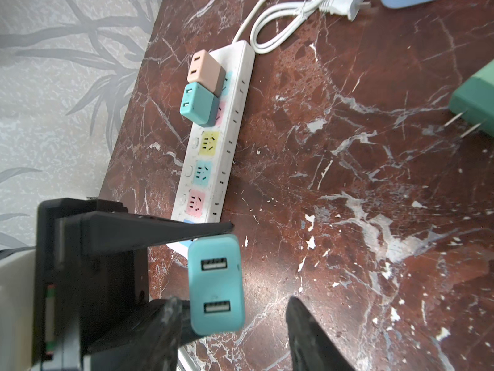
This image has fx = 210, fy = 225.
the depth move for the white power strip to reach the cyan two-port USB plug, relative to the camera, is closer
the on-screen vertical direction for getting the cyan two-port USB plug to the white power strip is up
